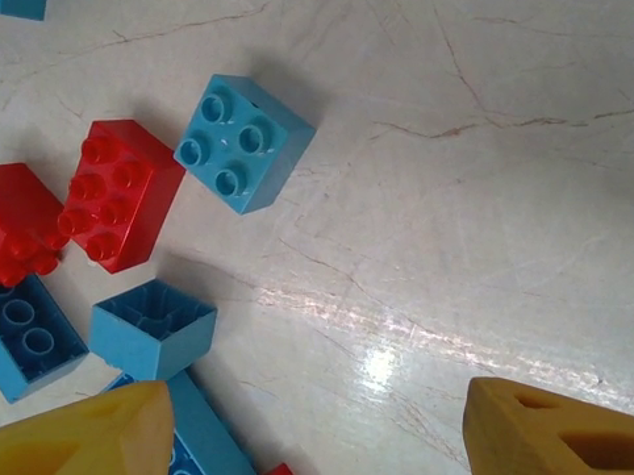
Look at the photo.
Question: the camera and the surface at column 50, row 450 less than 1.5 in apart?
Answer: No

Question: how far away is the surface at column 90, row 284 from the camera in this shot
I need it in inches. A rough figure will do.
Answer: Approximately 9 in

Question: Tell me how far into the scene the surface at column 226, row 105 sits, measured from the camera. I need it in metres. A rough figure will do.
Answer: Approximately 0.15 m

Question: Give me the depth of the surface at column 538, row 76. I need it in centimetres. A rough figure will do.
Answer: Approximately 13 cm

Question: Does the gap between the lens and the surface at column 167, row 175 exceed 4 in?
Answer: Yes

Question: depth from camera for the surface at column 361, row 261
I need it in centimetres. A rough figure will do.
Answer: Approximately 17 cm

